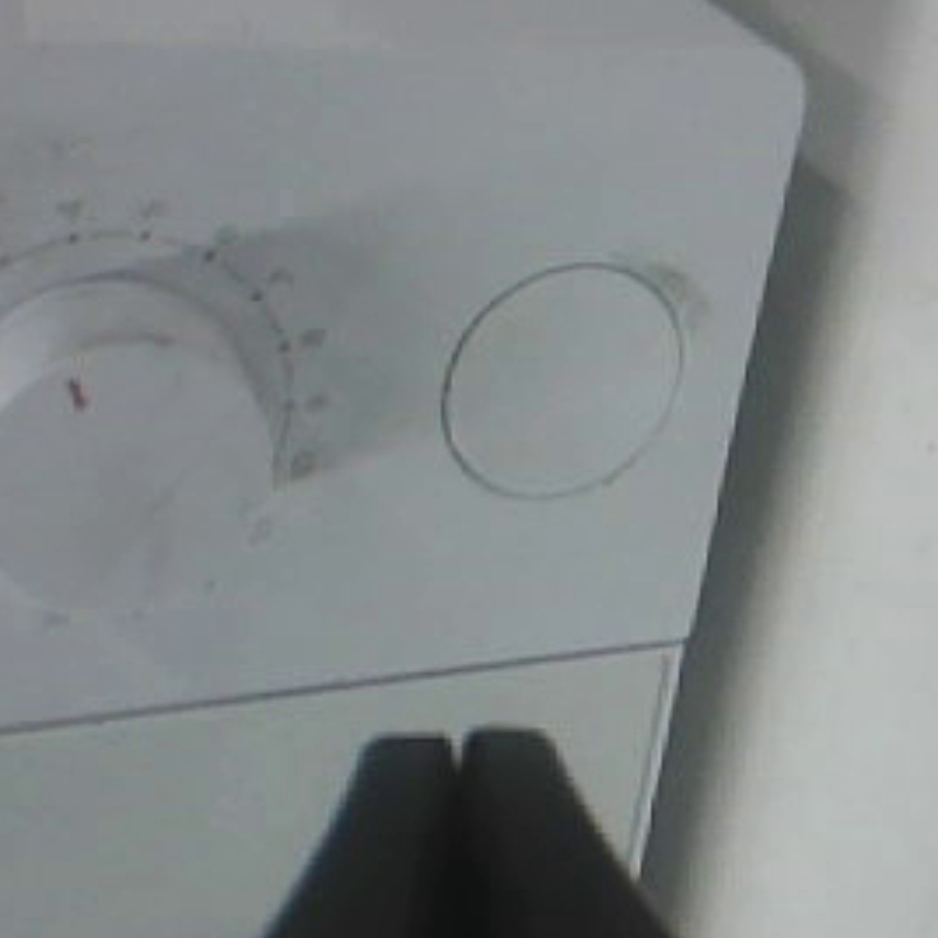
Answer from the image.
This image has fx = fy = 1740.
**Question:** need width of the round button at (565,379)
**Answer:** Maybe 3.5 cm.

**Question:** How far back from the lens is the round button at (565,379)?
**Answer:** It's about 23.4 cm away.

